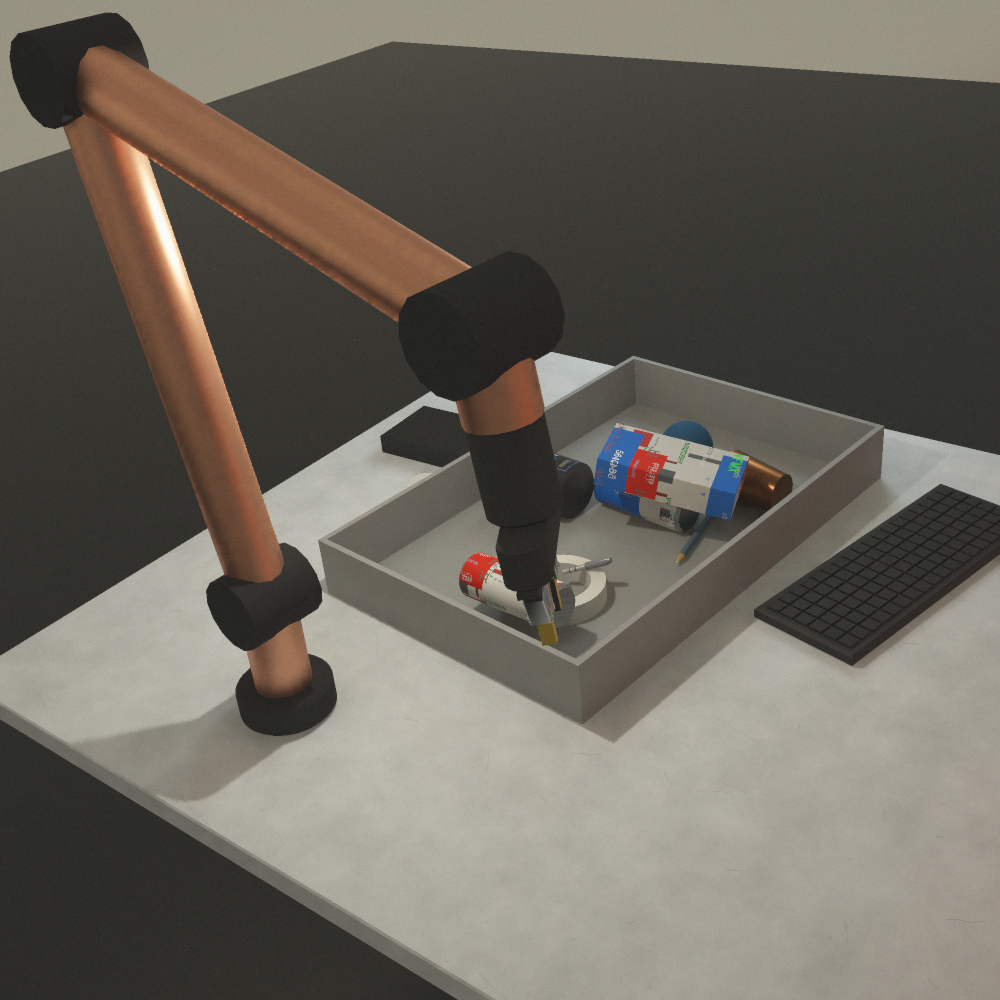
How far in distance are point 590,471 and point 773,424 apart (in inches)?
11.16

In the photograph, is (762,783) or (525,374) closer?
(525,374)

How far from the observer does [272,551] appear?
127.1 cm

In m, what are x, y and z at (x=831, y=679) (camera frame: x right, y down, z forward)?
(0.342, 0.185, 1.333)

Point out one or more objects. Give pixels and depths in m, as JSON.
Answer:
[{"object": "pencil", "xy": [694, 538], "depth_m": 1.561}, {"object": "plug", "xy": [589, 565], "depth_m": 1.491}]

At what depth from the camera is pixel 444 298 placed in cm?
84.5

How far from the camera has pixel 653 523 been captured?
161.7cm

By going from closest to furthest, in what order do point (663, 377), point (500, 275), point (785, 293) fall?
point (500, 275)
point (663, 377)
point (785, 293)

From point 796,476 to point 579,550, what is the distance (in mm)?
320

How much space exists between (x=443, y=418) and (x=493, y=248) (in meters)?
2.573

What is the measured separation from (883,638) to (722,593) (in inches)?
7.07

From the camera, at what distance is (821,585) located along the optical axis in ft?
4.748

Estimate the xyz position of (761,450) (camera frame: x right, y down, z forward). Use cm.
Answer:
(35.4, -6.7, 175.0)

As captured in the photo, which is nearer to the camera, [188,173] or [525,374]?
[525,374]

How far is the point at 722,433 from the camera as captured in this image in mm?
1801

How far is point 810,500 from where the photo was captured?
153.8cm

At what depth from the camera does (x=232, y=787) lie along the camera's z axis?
1.277 m

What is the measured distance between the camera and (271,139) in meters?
5.842
